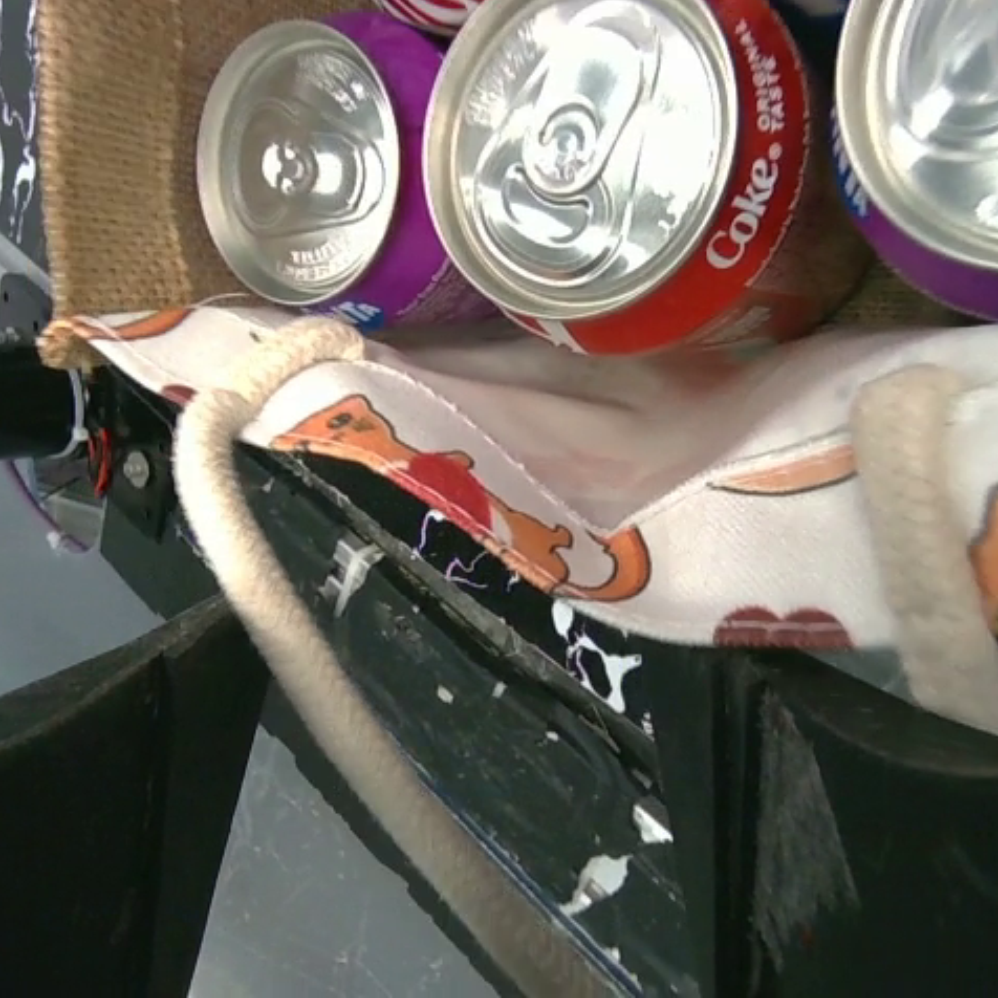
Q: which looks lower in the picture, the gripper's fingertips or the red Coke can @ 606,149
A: The gripper's fingertips
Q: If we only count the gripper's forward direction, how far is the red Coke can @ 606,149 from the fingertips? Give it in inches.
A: 1.4 in
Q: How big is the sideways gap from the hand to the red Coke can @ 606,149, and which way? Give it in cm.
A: Right by 2.4 cm
